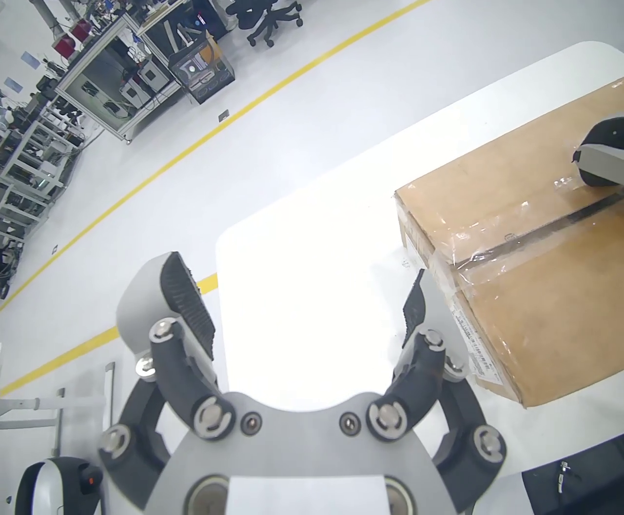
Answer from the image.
[request] which of the spot at (238, 263) and the spot at (118, 57) does the camera see from farther away
[reply] The spot at (118, 57)
[request] Which of these two is further from the camera: the spot at (88, 28), the spot at (436, 323)?
[reply] The spot at (88, 28)
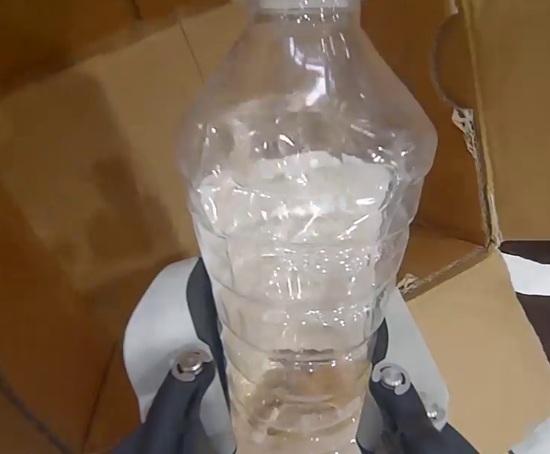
[request] which of the spot at (229, 241) and the spot at (106, 196) does the camera see from farther away
[reply] The spot at (106, 196)
[request] Which of these two is further from the camera: the spot at (396, 382), the spot at (104, 127)?
[reply] The spot at (104, 127)
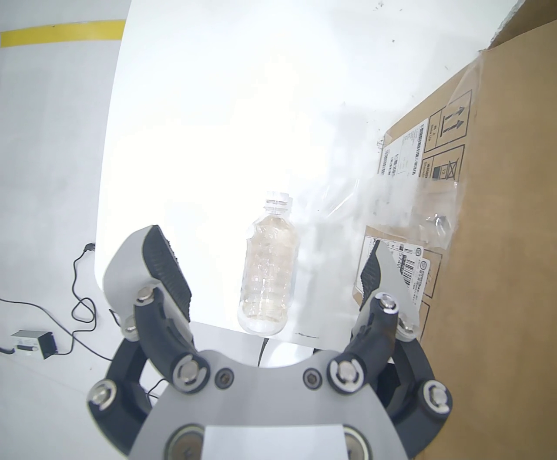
[request] which of the spot at (131, 413) and the spot at (162, 164) does the camera see from farther away
[reply] The spot at (162, 164)
[request] Which of these two is further from the camera: the spot at (199, 360), the spot at (221, 93)?
[reply] The spot at (221, 93)
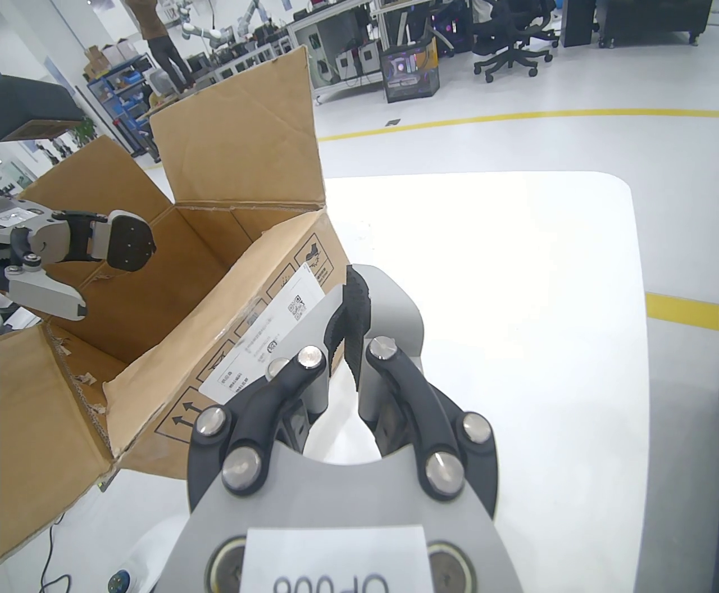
[request] which of the spot at (118, 238) and the spot at (522, 512) does the camera see from farther away
[reply] The spot at (118, 238)
[request] Which of these two is further from the camera: the spot at (167, 98), the spot at (473, 129)?
[reply] The spot at (167, 98)
